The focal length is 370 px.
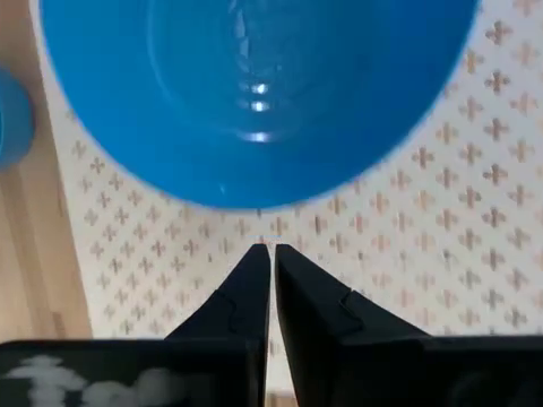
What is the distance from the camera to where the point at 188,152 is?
0.122 meters

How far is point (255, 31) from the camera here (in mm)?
130

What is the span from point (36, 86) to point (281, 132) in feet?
0.920

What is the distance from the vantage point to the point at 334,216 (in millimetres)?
150

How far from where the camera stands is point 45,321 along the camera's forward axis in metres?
0.352

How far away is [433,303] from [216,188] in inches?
3.99

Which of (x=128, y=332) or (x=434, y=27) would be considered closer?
(x=434, y=27)

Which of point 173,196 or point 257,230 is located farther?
point 257,230

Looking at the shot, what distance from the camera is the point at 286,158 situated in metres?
0.117

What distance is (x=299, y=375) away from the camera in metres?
0.083

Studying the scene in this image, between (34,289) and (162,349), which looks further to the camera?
(34,289)

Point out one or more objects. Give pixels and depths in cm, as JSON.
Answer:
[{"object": "blue bowl", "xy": [257, 92], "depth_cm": 13.3}]

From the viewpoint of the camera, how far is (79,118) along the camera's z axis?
0.334ft

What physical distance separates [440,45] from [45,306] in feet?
1.294

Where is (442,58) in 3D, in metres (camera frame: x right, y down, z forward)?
(0.042, -0.036, 0.093)

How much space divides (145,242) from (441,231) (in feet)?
0.409

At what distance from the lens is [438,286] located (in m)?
0.149

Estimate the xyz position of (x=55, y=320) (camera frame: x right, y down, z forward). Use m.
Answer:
(-0.214, 0.116, 0.349)
